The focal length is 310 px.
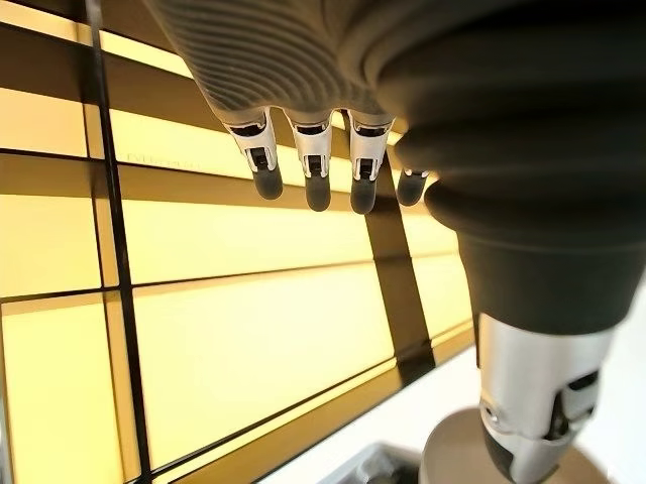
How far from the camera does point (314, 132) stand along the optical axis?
0.142 m

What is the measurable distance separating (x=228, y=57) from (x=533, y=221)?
85mm

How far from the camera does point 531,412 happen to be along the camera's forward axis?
11.4 cm

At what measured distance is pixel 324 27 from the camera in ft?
0.223

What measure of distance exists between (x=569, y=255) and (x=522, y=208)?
1.6 centimetres

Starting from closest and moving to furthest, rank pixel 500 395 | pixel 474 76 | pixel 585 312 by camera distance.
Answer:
pixel 474 76, pixel 585 312, pixel 500 395

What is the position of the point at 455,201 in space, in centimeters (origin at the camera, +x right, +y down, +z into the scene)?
(3.2, -1.5, 8.0)

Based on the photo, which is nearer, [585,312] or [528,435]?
[585,312]

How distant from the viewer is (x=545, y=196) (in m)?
0.067

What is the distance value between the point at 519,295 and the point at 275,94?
0.298 ft

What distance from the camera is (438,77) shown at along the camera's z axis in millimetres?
62

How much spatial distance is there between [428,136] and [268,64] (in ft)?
0.150

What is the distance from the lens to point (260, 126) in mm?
131

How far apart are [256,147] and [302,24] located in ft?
0.285

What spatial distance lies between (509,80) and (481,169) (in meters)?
0.017

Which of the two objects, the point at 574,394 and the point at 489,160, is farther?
the point at 574,394

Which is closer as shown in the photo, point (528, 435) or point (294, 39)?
point (294, 39)

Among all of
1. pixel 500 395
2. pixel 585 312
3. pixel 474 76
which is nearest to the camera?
pixel 474 76

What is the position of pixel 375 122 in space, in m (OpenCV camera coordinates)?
(0.019, -0.057, 0.131)

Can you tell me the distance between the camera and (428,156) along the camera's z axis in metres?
0.074

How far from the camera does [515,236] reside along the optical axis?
0.244 feet

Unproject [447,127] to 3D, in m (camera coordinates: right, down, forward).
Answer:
(0.026, -0.029, 0.070)

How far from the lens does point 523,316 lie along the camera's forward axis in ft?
0.289
